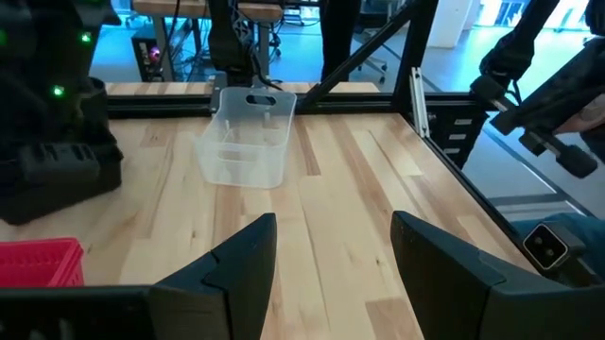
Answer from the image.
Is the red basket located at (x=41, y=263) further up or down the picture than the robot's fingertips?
Down
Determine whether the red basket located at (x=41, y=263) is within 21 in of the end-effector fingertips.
Yes
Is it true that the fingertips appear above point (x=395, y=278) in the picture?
Yes
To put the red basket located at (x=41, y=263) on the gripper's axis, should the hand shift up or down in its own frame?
Down
